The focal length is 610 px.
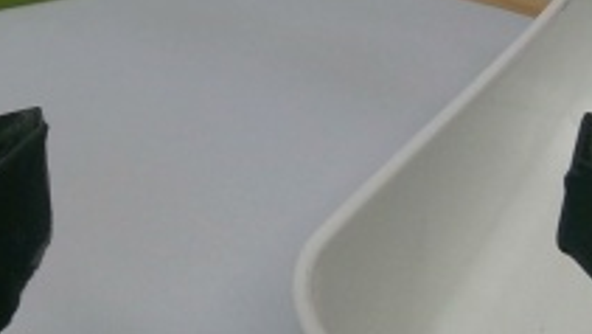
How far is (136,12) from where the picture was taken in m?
0.40

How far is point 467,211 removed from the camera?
7.60 inches

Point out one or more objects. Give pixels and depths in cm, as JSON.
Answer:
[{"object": "white bin", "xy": [433, 237], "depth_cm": 16.8}]

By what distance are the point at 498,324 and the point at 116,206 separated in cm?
15.1

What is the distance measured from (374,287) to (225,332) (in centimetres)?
8.5

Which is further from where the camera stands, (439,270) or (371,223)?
(439,270)

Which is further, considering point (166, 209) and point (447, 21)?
point (447, 21)

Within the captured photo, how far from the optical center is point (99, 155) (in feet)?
0.91

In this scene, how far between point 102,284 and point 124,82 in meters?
0.14

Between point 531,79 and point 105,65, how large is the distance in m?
0.24

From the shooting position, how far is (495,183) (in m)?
0.21

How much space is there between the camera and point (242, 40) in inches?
14.77

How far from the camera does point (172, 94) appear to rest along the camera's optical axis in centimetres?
32.3

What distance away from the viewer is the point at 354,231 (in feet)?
0.38

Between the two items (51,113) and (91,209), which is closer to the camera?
(91,209)

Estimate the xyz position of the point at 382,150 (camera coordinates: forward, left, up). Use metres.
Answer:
(0.292, -0.040, 0.008)

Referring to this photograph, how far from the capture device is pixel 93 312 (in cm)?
21.1

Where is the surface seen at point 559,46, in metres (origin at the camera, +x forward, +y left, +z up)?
(0.222, -0.093, 0.043)
